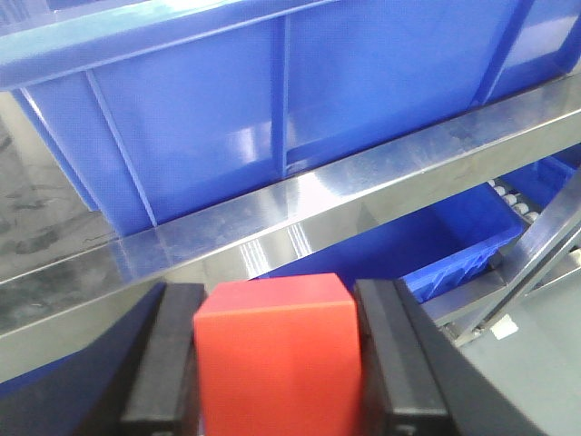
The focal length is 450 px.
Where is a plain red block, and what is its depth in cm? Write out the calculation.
Location: (277, 340)
Edges: (199, 365), (359, 353)
Size in the image = √((359 − 199)² + (365 − 353)²) = 160 px
Physical size ≈ 3.4 cm
Distance from the camera = focal length × physical size ÷ size in the image = 450 × 3.4 ÷ 160 = 9.6 cm
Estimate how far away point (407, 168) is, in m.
0.337
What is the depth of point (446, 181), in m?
0.362
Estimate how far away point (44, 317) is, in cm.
26.9
